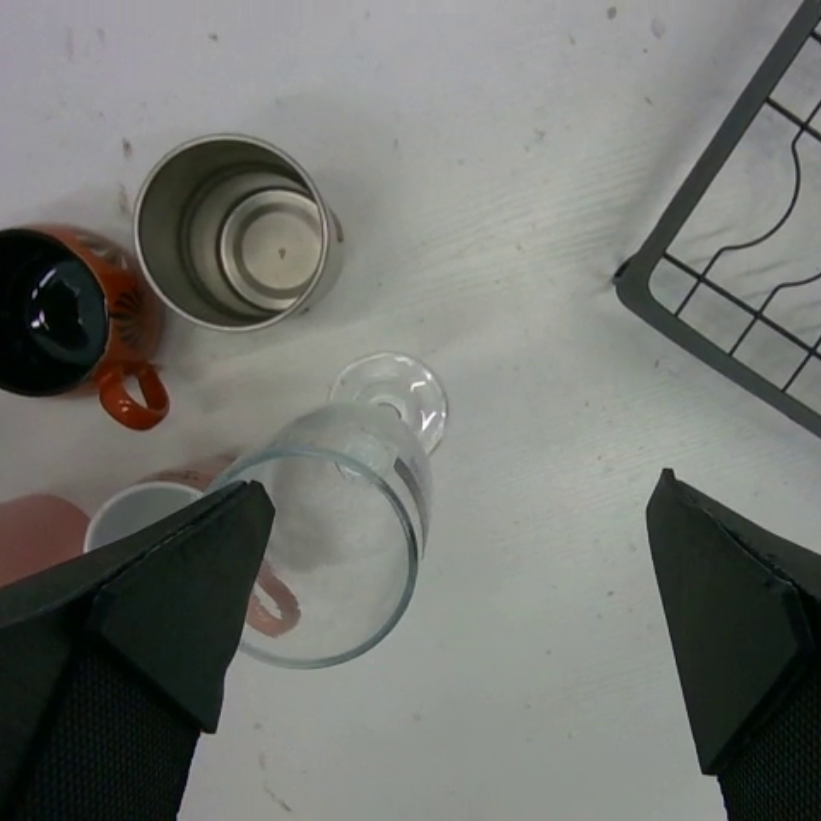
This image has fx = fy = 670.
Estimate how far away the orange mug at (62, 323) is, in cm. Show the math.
True size ≈ 7.6 cm
Endpoints: (41, 396), (90, 233)
Apparent size = √((90 - 41)² + (396 - 233)²) = 170 px
Distance = focal length × true size / apparent size = 670 × 7.6 / 170 = 30.0 cm
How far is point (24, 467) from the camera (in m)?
0.356
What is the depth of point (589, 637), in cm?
39.0
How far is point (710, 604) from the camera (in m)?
0.112
